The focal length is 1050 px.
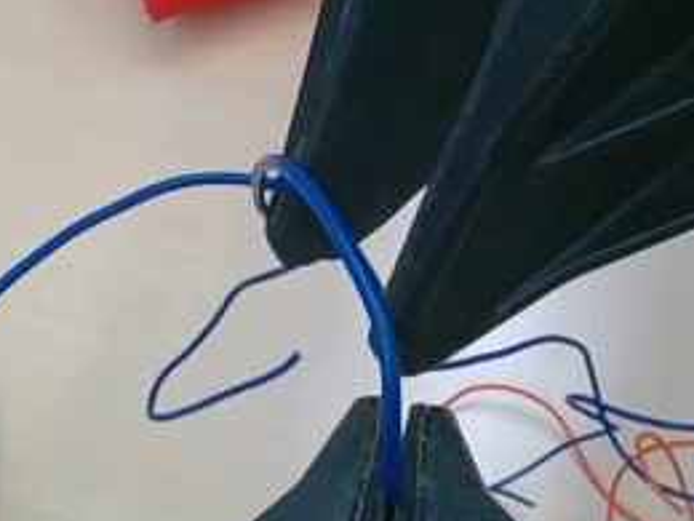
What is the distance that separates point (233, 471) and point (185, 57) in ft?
0.628

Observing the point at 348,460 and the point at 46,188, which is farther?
the point at 46,188

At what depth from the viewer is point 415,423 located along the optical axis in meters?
0.130

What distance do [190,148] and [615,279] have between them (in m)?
0.189

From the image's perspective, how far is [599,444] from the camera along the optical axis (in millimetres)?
380

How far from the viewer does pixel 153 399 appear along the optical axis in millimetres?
414

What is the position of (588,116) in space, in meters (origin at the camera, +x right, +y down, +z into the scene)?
(0.032, -0.019, 0.136)

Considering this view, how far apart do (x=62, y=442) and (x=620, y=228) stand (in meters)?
0.308

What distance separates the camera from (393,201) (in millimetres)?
176

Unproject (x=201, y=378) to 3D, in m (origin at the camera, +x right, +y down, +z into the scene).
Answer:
(-0.056, 0.046, 0.415)

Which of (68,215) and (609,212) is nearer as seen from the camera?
(609,212)

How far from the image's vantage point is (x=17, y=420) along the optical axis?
419 mm

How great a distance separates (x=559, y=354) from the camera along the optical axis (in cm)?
39.7

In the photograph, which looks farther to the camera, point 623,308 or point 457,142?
point 623,308

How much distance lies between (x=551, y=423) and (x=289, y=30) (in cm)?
21.3

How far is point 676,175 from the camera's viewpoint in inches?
6.04

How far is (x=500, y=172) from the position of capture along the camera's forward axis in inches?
5.28
